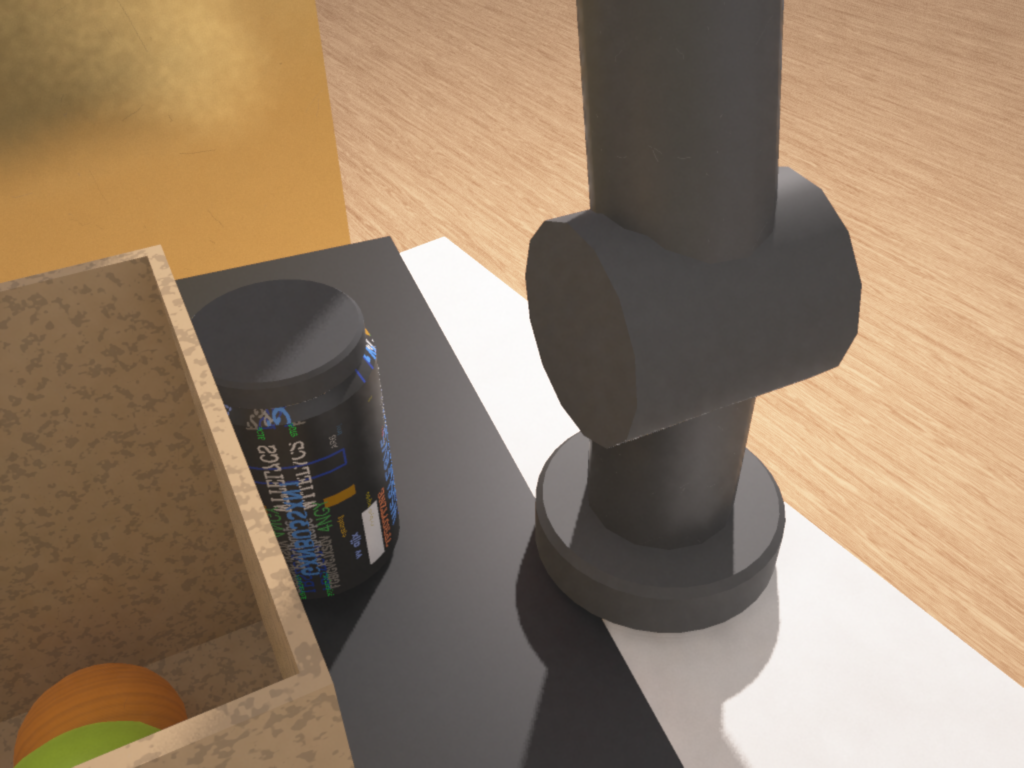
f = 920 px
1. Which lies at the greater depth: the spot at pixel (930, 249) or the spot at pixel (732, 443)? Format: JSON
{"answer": "spot at pixel (930, 249)"}
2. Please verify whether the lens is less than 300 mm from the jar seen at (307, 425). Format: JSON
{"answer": false}
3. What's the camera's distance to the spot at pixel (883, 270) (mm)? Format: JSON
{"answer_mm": 2207}
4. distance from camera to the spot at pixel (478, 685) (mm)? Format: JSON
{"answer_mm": 440}
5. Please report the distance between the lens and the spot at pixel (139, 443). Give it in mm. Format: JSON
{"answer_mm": 371}
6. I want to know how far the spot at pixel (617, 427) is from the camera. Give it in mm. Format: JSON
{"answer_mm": 378}
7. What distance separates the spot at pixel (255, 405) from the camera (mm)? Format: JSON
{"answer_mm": 392}
